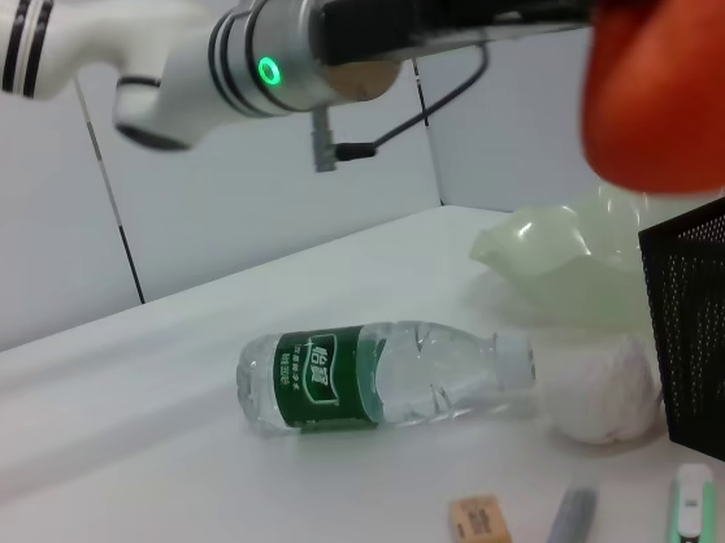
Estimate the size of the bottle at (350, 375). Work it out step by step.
True span ≈ 17.6 cm
Edge pixels: (237, 381), (533, 367)
Span in pixels = √((533 − 237)² + (381 − 367)²) = 296 px
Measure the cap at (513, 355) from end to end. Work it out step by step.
True span ≈ 2.9 cm
Edge pixels: (512, 337), (516, 388)
Span in pixels = √((516 − 512)² + (388 − 337)²) = 51 px
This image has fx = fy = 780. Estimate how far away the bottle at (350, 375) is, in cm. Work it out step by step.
Depth = focal length × true span ÷ span in pixels = 780 × 17.6 ÷ 296 = 46.4 cm
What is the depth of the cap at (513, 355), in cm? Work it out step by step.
Depth = focal length × true span ÷ span in pixels = 780 × 2.9 ÷ 51 = 44.4 cm
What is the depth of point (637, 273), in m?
0.489
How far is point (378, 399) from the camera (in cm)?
45.0
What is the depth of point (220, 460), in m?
0.485
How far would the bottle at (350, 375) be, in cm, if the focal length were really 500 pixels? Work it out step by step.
Depth = focal length × true span ÷ span in pixels = 500 × 17.6 ÷ 296 = 29.7 cm
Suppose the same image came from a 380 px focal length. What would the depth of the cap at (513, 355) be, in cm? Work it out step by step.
Depth = focal length × true span ÷ span in pixels = 380 × 2.9 ÷ 51 = 21.6 cm
